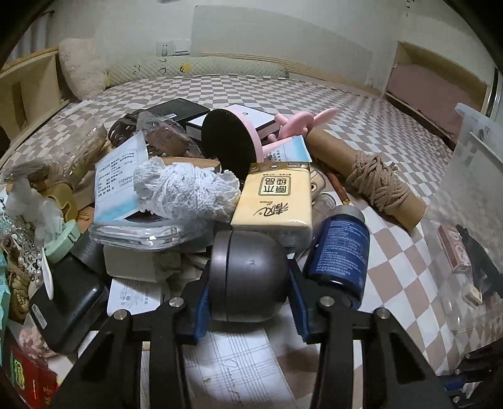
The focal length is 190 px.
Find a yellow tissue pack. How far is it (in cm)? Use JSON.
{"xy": [273, 198], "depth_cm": 13.3}
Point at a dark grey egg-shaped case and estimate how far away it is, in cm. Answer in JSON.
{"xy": [247, 267], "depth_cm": 9.1}
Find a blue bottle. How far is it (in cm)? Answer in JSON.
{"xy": [339, 251], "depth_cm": 12.0}
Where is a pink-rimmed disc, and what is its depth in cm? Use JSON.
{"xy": [229, 141], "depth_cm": 18.3}
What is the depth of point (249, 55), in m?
0.76
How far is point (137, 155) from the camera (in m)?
0.16
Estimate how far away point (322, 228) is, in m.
0.15
